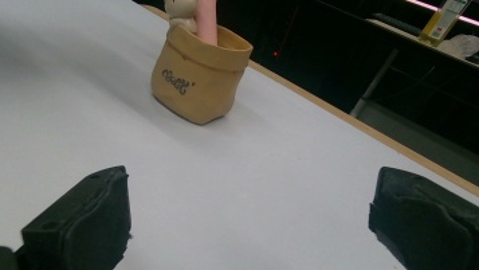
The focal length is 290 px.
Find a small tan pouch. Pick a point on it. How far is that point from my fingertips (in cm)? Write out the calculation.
Where the fingertips would meet: at (247, 178), depth: about 11.2 cm
Small tan pouch: at (199, 70), depth: about 25.1 cm
Ahead = object depth - fingertip depth = 25.1 - 11.2 = 13.9 cm
Right of the fingertips: about -3.1 cm
Down from the fingertips: about -8.4 cm
Total distance = sqrt(ahead^2 + right^2 + down^2) = sqrt(13.9^2 + (-3.1)^2 + (-8.4)^2) = 16.5 cm
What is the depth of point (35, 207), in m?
0.163
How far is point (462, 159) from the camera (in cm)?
143.5
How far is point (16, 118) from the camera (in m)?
0.213
